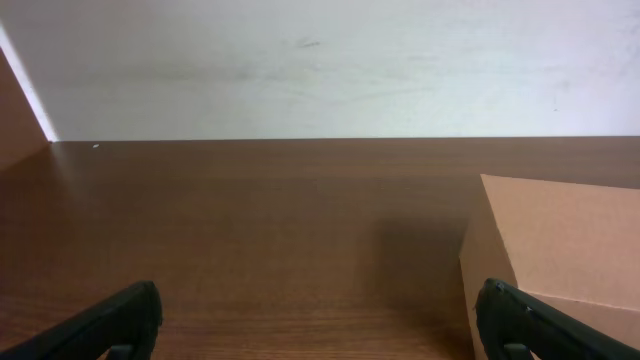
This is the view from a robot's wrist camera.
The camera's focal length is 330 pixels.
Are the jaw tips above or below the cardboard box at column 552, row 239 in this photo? Below
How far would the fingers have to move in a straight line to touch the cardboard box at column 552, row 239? About 19.8 cm
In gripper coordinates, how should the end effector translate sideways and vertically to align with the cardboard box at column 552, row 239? Right 15.6 cm, down 5.8 cm
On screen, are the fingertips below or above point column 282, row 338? Above
